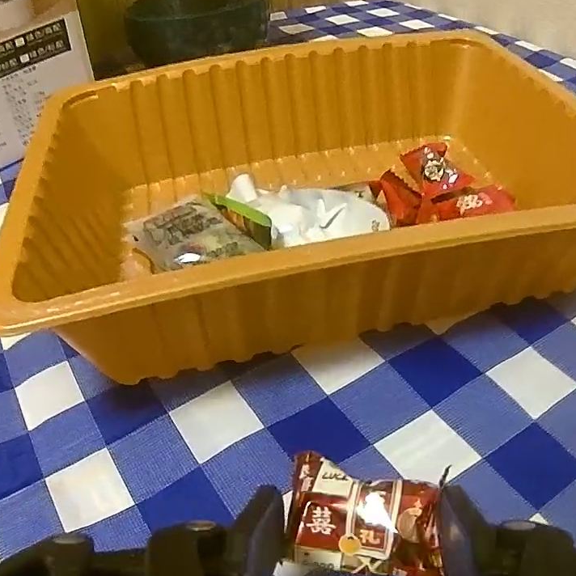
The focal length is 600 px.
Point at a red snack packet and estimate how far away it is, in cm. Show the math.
Pixel: (349, 525)
Edges: (361, 573), (377, 481)
Size in pixels = sqrt((377 - 361)^2 + (573 - 481)^2) = 93 px
Real size ≈ 2.5 cm
Distance from the camera = focal length * real size / size in pixels = 600 * 2.5 / 93 = 16.1 cm
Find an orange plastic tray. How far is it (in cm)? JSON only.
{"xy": [313, 112], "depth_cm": 34.5}
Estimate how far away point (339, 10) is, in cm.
59.9
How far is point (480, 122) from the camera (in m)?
0.349
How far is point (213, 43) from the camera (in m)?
0.434
